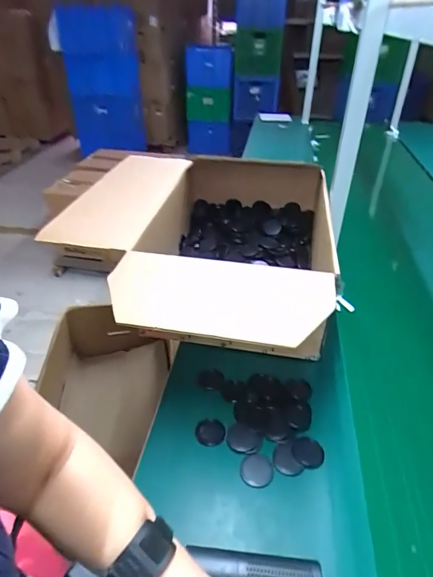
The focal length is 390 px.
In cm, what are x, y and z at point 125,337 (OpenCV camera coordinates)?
(-36.3, 19.4, 153.8)

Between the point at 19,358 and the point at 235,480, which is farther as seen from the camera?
the point at 235,480

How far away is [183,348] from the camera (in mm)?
849

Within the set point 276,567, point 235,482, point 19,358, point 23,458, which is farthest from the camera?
point 235,482

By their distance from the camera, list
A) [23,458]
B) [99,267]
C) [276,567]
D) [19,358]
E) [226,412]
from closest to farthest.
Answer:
1. [19,358]
2. [23,458]
3. [276,567]
4. [226,412]
5. [99,267]

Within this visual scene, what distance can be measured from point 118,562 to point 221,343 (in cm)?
51.6

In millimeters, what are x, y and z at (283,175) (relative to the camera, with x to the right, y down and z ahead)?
(203, -340, 1169)

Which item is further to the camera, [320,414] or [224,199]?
[224,199]

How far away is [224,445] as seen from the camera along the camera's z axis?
0.634 m

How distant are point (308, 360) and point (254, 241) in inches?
16.44

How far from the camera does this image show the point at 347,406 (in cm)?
74.5

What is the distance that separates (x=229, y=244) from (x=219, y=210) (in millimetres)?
129

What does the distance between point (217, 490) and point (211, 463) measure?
1.68 inches

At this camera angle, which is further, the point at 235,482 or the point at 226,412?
the point at 226,412

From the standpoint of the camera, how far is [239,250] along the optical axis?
42.50 inches

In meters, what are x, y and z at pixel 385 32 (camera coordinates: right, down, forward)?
(0.347, -0.527, 0.795)

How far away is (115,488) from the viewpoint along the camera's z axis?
34.1 centimetres

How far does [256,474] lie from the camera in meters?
0.594

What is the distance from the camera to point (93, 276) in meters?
2.329

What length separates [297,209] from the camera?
118.0cm

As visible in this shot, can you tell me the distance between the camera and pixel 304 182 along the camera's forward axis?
115.1 cm

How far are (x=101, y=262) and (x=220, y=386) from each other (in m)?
1.708

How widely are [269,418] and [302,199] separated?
2.340ft
